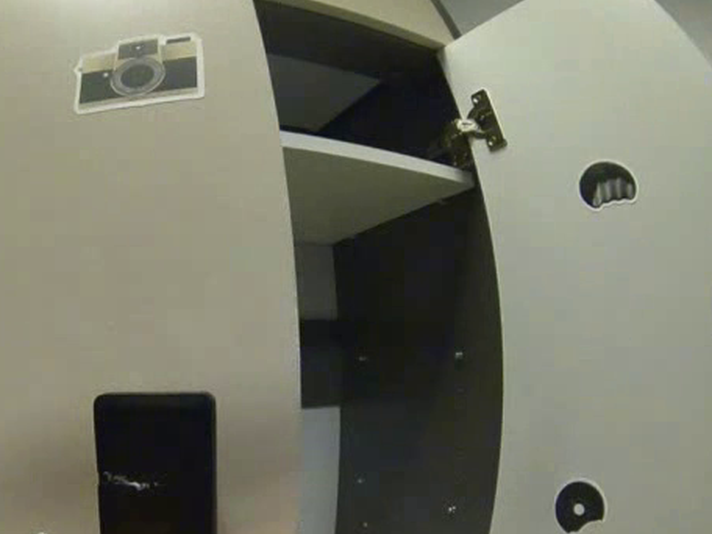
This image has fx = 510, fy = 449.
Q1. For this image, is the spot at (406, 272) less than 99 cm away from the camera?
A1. yes

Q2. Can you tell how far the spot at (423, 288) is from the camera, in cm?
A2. 49.2 cm

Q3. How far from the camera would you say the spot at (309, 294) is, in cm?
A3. 61.2 cm

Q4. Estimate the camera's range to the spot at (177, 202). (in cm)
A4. 16.1 cm

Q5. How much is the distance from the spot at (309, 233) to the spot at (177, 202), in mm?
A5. 419 mm

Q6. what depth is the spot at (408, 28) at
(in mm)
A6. 424 mm

